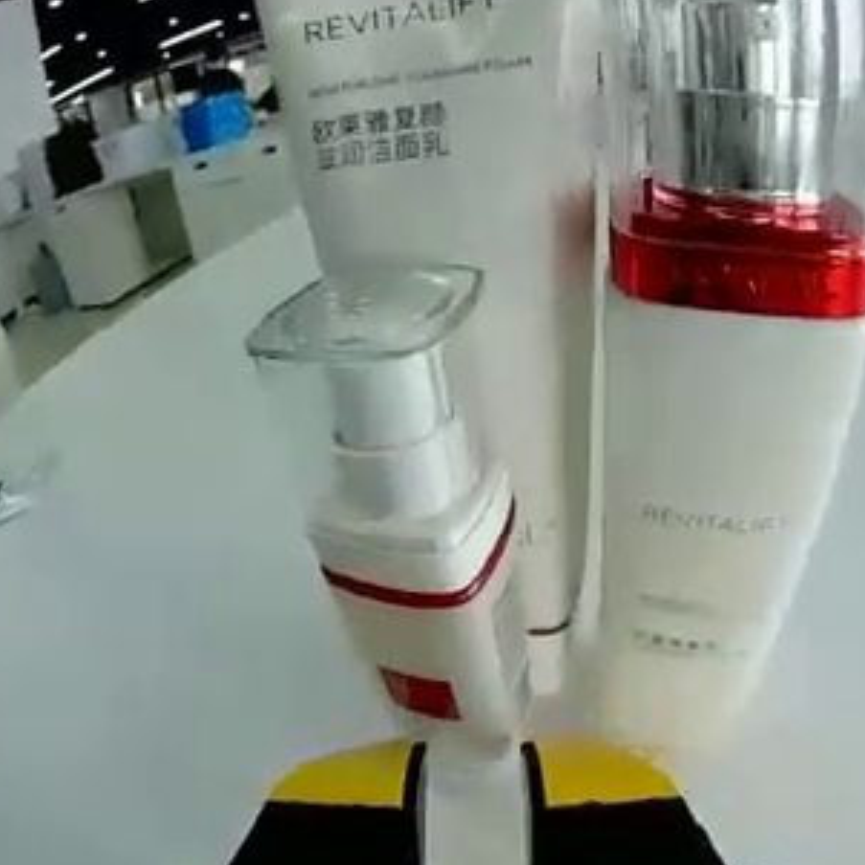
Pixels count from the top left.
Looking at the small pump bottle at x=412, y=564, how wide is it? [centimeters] 3.0 centimeters
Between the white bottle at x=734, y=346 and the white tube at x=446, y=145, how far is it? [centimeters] 4.9 centimeters
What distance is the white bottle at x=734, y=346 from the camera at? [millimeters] 71 millimeters
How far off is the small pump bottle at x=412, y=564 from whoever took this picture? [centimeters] 8.6 centimeters
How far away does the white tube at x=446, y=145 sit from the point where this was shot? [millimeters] 79 millimeters
